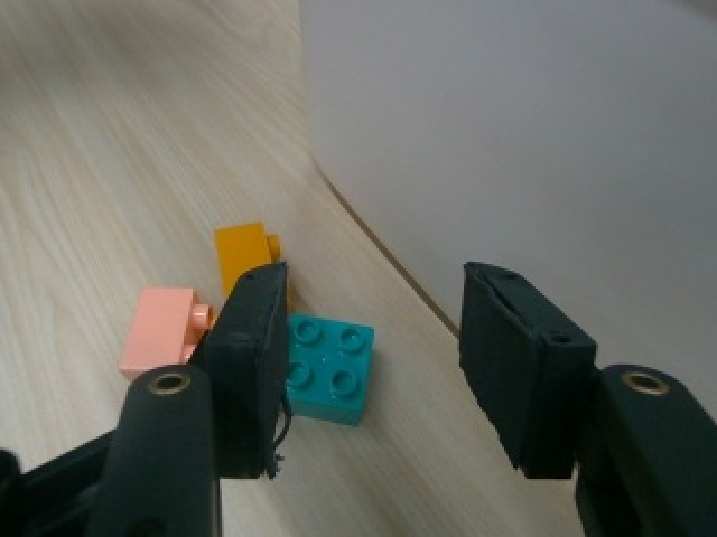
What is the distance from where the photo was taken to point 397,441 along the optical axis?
0.174m

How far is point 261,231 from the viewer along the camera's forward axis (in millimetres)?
182

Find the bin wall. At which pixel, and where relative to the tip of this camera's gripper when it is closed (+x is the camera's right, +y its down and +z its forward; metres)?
[588, 168], offset (0.045, -0.027, -0.009)

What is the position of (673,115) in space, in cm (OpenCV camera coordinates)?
(5.3, -2.6, 8.5)

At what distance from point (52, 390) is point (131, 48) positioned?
22.1cm

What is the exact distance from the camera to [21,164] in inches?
9.35

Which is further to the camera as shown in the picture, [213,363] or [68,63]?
[68,63]

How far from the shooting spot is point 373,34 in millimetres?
148

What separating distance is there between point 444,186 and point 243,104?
0.537ft

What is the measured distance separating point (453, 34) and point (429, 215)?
2.44 inches

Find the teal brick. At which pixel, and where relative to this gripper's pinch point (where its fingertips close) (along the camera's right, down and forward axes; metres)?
(330, 368), offset (-0.013, 0.028, 0.054)

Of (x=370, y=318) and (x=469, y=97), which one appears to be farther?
(x=370, y=318)

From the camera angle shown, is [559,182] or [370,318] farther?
[370,318]

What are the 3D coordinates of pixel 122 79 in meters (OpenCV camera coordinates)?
(-0.139, -0.112, 0.278)

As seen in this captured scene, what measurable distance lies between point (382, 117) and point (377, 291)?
0.245 feet

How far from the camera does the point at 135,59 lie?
0.290 m

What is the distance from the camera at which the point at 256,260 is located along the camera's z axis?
0.175 meters

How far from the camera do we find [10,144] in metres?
0.245

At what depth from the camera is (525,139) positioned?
11.4cm
